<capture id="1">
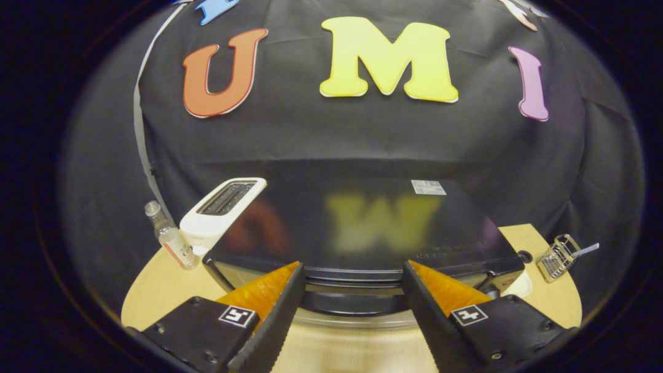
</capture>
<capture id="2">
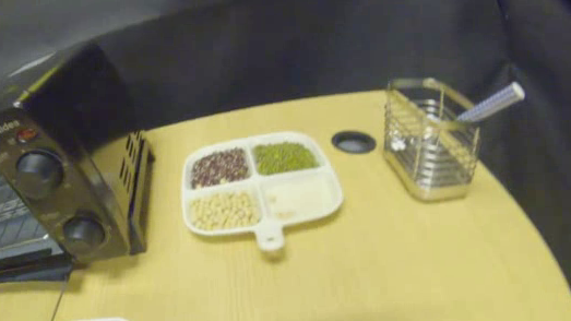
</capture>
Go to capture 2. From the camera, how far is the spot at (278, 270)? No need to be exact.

28 cm

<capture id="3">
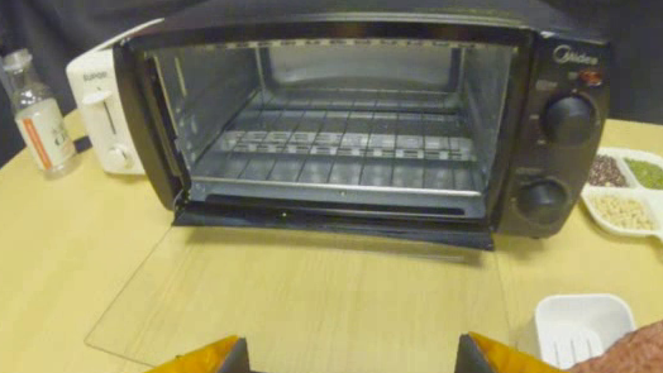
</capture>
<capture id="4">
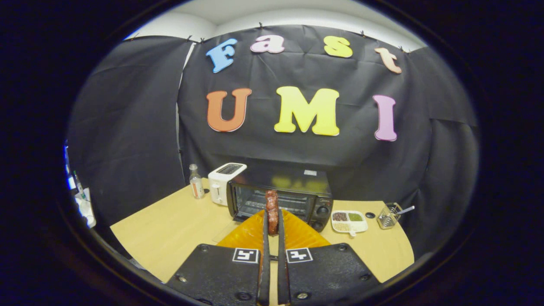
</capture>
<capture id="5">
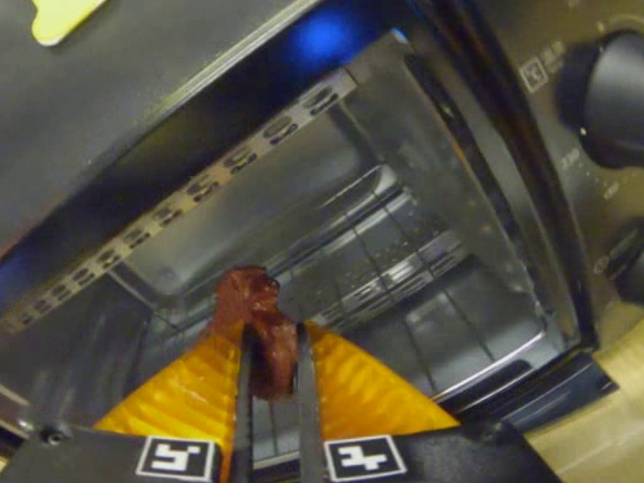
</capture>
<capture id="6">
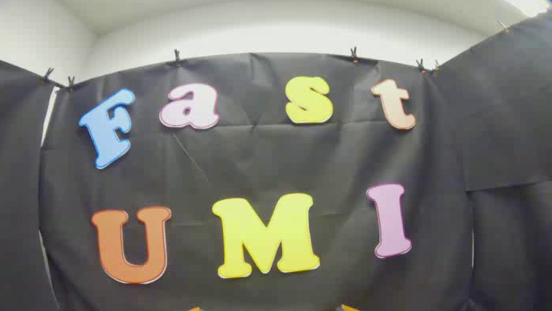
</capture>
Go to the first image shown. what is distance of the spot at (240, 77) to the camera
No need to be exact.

41 cm

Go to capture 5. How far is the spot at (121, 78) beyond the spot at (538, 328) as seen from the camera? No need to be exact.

23 cm

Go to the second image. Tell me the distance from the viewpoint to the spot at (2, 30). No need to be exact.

43 cm

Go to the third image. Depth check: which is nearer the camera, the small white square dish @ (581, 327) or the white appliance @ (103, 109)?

the small white square dish

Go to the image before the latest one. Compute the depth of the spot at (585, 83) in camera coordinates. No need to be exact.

7 cm

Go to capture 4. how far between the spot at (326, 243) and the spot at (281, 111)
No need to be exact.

74 cm

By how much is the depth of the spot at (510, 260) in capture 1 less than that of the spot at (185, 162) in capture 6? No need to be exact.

76 cm

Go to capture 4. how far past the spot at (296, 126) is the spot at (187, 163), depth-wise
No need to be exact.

20 cm

